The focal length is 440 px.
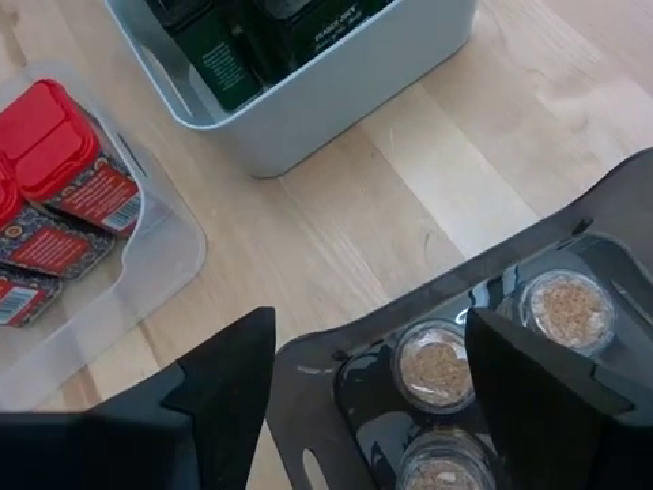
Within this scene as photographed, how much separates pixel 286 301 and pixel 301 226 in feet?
0.156

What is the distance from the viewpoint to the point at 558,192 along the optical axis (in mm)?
247

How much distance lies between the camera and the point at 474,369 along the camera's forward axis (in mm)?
99

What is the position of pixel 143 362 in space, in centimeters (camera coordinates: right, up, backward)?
(-11.6, -7.5, -27.9)

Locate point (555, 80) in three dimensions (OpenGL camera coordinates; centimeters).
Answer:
(13.9, 9.9, -26.4)

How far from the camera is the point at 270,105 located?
21.6 cm

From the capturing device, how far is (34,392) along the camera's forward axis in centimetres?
29.1

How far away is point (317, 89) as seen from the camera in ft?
0.743

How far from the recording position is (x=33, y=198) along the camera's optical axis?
22.6 centimetres

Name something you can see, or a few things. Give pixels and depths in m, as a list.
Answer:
- jars (431, 365): 0.201 m

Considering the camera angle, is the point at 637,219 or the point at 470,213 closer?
the point at 637,219

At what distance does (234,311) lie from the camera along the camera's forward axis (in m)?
0.274

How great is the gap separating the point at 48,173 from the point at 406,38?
7.74 inches

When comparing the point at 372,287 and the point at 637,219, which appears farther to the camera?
the point at 372,287

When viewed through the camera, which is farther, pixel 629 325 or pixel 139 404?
pixel 629 325

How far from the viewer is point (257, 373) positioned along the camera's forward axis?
0.088m

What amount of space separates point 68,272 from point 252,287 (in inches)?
4.83

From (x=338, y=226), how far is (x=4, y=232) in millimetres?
182
